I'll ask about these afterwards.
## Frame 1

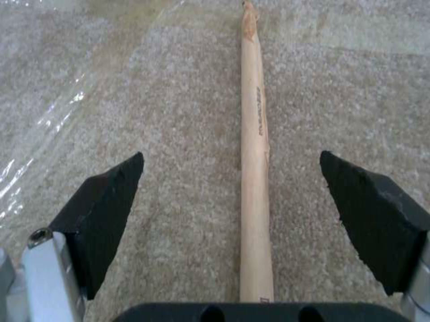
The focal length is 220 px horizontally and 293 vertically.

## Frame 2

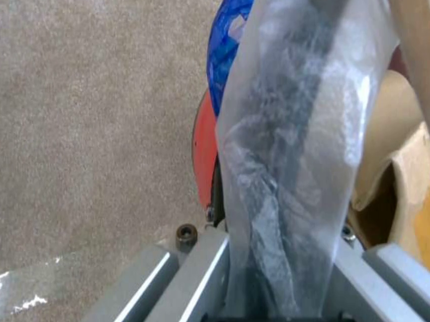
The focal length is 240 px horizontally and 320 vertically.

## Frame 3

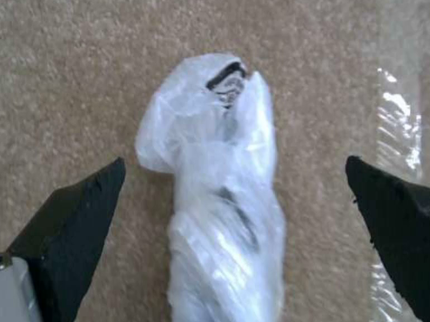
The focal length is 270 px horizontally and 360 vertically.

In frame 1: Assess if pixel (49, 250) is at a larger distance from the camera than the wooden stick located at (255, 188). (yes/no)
No.
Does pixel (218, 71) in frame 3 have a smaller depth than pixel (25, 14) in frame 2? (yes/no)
Yes.
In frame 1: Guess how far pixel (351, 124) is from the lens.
16.4 centimetres.
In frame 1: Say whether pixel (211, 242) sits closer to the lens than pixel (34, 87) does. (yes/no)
Yes.
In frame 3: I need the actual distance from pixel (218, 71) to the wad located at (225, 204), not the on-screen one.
5.4 centimetres.
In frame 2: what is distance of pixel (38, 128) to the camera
36.6 centimetres.
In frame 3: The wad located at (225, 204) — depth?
11.3 centimetres.
